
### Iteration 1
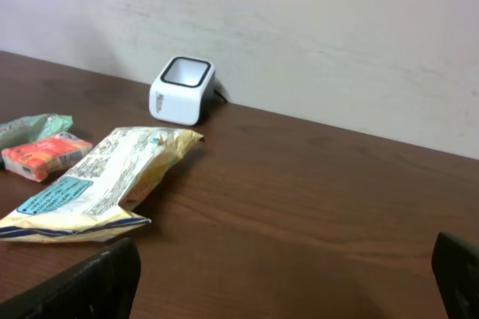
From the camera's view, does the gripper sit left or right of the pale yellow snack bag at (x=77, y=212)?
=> right

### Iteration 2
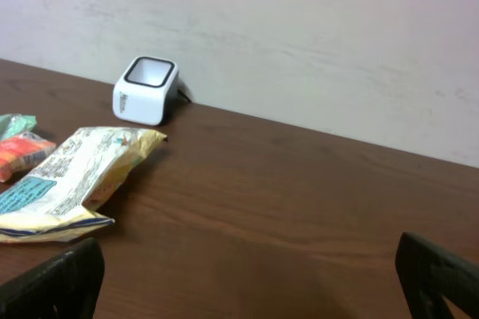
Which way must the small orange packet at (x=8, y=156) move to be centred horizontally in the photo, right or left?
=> right
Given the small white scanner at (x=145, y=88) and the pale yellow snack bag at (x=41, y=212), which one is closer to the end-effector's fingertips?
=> the pale yellow snack bag
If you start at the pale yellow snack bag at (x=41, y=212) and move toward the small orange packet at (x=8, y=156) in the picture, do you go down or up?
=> up
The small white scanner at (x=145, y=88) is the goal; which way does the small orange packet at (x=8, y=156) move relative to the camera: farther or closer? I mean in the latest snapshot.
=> farther
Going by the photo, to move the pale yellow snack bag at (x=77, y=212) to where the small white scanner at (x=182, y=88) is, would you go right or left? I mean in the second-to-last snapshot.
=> right
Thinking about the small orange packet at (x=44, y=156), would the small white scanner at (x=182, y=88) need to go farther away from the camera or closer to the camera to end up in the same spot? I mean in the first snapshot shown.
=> closer
